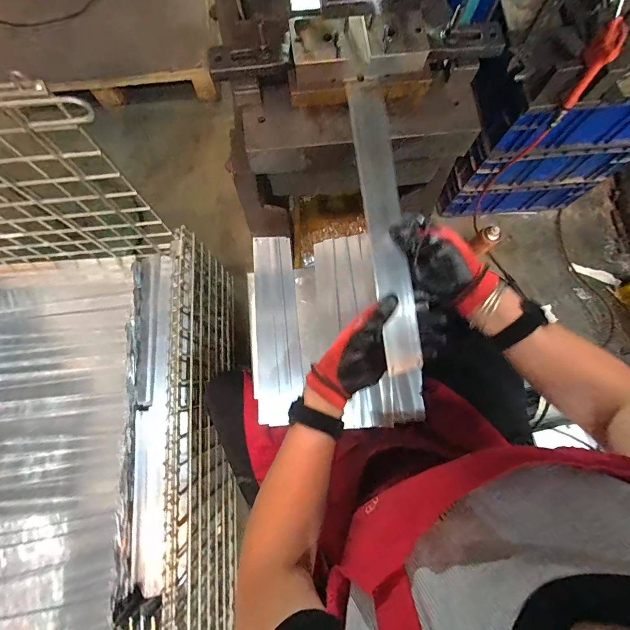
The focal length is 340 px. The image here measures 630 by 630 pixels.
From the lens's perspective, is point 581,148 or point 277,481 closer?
point 277,481

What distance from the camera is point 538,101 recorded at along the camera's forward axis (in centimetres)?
72.6

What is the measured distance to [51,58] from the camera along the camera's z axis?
1.224 meters

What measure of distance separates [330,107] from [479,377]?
466 mm

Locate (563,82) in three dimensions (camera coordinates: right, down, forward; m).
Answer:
(0.492, -0.461, 0.678)

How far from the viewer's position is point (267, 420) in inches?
22.20

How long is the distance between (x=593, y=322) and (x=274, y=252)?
1189 mm

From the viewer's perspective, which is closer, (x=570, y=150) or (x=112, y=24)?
(x=570, y=150)

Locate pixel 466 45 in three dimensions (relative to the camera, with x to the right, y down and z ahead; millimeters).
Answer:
(219, -389, 494)

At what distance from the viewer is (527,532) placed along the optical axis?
8.71 inches

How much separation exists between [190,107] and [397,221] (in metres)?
1.197

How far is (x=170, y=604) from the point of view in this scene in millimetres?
572

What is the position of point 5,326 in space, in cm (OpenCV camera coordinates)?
(-69.6, 2.7, 76.8)

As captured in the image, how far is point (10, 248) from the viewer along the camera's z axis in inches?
27.82

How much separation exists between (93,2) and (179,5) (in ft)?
0.959

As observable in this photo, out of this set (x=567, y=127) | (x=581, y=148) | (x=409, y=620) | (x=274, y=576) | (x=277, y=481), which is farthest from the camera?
(x=581, y=148)

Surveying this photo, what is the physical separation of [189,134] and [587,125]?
1230mm

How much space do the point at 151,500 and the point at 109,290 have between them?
477mm

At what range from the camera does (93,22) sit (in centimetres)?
117.7

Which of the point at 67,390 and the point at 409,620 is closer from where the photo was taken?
the point at 409,620

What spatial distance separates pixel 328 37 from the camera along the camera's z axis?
0.472 meters

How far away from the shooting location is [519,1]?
2.750 ft

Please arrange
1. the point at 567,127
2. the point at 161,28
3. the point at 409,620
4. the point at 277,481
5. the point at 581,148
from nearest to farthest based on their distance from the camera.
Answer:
the point at 409,620, the point at 277,481, the point at 567,127, the point at 581,148, the point at 161,28
